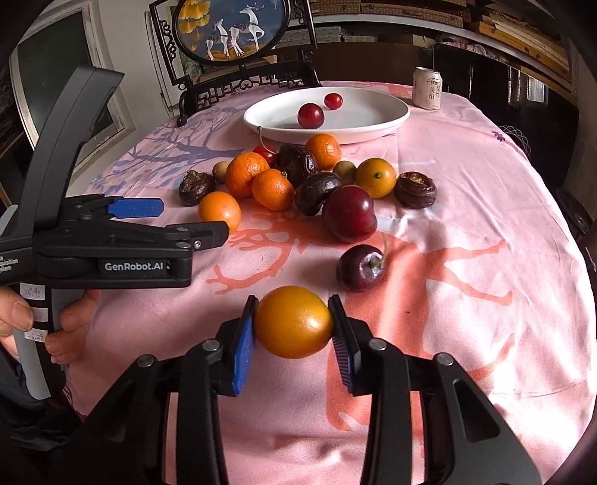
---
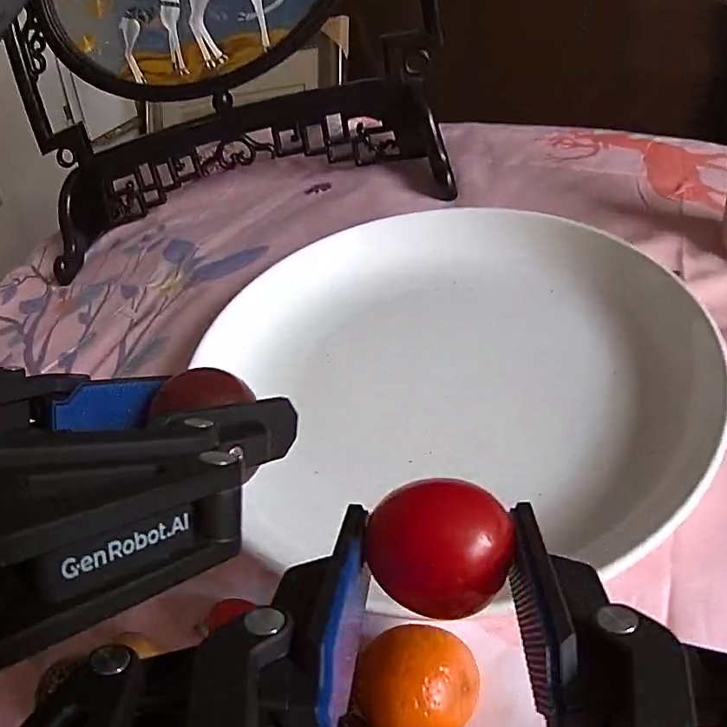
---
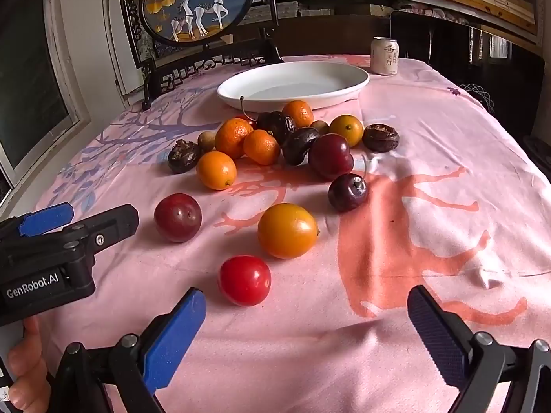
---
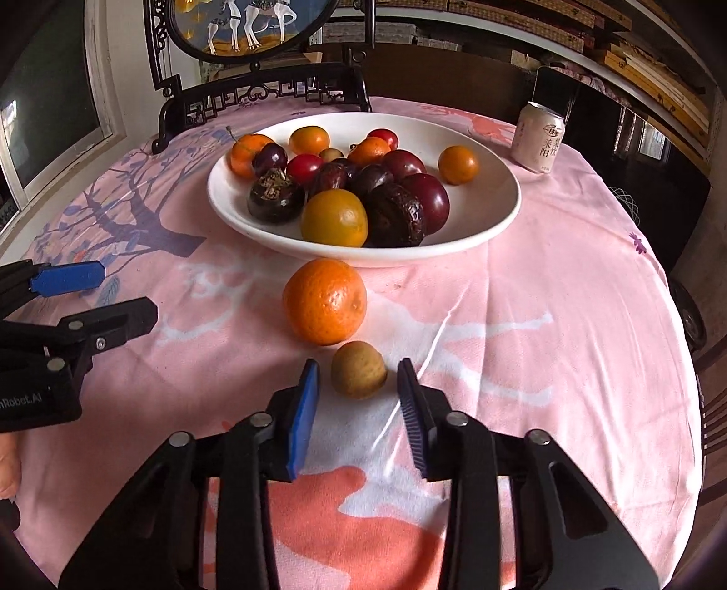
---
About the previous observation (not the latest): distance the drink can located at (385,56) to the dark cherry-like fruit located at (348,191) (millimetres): 445
